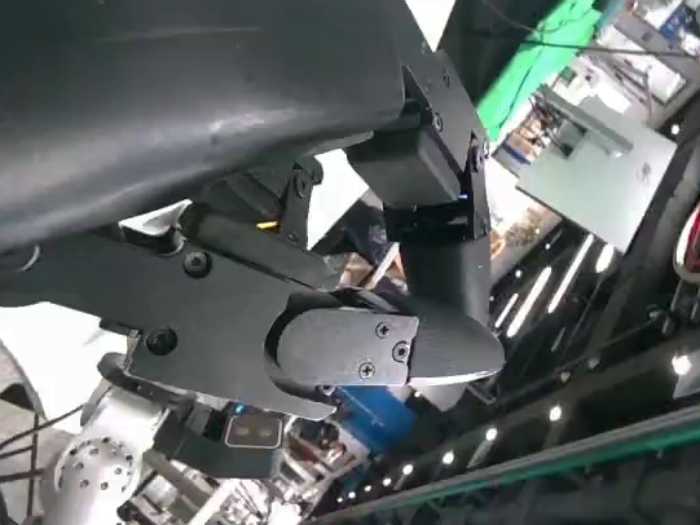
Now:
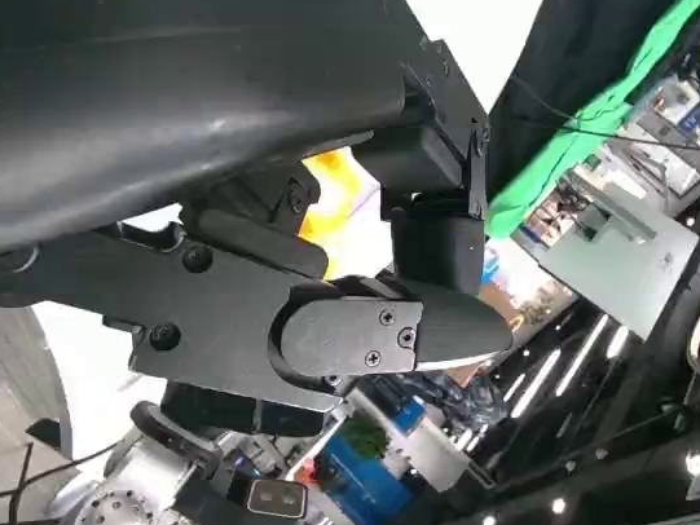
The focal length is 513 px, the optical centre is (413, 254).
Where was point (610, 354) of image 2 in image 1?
[598, 269]
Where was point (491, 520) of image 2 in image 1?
[493, 432]
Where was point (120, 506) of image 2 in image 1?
[98, 452]
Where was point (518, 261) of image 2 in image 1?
[504, 184]
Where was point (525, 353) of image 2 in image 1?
[517, 274]
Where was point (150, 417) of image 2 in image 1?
[117, 367]
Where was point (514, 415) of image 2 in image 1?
[509, 334]
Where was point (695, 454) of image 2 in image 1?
[681, 355]
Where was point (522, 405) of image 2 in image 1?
[516, 324]
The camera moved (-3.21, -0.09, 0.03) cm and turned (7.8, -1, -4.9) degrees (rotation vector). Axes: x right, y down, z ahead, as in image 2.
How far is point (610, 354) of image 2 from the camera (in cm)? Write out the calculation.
Same point in image 1: (598, 269)
Lens distortion: small
With the camera's turn undone = (598, 269) rotated by (-7.8, 1, 4.9) degrees = (606, 356)
Parallax in x = 606 − 610 = -4 px, too small to triangulate
Depth by eye ≈ 455.3 cm
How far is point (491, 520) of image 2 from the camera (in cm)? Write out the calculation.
Same point in image 1: (493, 432)
Lens distortion: small
With the camera's turn undone = (493, 432) rotated by (-7.8, 1, 4.9) degrees = (488, 522)
Parallax in x = 488 − 491 = -3 px, too small to triangulate
Depth by eye ≈ 412.6 cm
